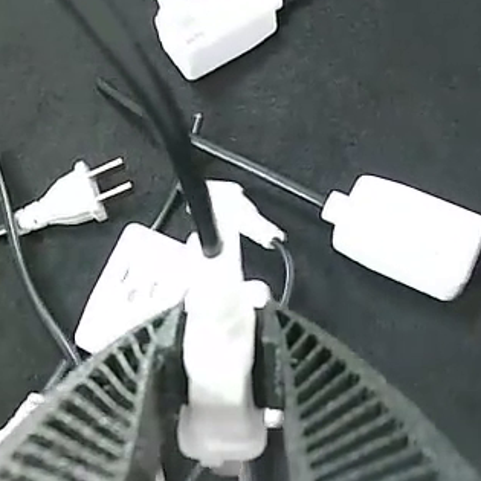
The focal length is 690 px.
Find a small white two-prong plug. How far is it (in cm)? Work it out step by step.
Pixel: (72, 202)
Edges: (69, 173), (77, 223)
Size in pixels = √((77 − 69)² + (223 − 173)²) = 51 px
Actual size ≈ 2.0 cm
Distance from the camera = focal length × actual size / size in pixels = 690 × 2.0 / 51 = 27.1 cm
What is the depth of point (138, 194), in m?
0.29
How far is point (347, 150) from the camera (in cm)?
28.2
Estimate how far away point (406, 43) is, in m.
0.30
